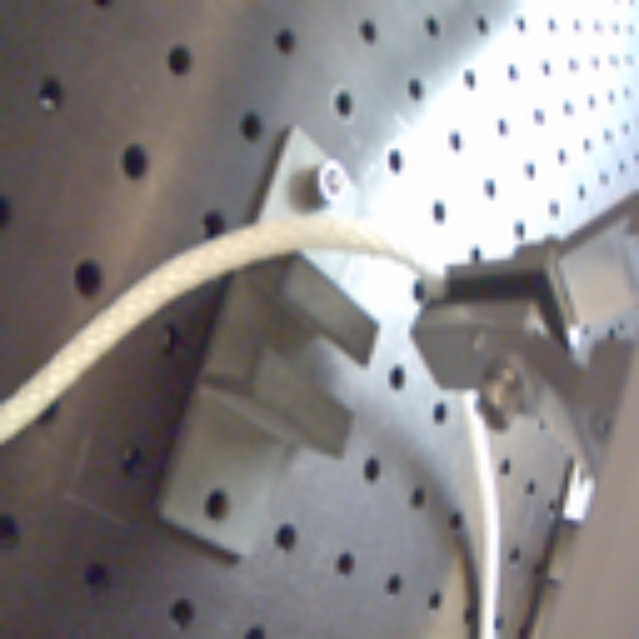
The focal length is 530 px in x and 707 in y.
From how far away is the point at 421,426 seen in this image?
176mm

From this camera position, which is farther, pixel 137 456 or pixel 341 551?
pixel 341 551

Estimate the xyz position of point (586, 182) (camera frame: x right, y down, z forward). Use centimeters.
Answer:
(14.1, -5.7, 25.5)

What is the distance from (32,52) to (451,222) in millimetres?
142

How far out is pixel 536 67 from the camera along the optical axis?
0.226m

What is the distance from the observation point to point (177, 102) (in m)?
0.124

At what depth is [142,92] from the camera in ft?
0.389

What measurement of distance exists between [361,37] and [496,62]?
0.253ft

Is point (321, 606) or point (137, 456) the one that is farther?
point (321, 606)

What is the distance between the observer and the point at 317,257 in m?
0.147

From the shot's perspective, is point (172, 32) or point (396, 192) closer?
point (172, 32)

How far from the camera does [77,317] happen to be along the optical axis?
0.110m

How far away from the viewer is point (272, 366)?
0.110 metres

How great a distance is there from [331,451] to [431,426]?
0.067 m

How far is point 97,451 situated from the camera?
0.113 metres

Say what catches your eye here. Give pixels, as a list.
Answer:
- cable (167,282)

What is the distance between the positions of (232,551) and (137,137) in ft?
0.267

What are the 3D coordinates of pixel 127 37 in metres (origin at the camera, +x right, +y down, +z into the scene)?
(-0.048, -0.053, 0.116)
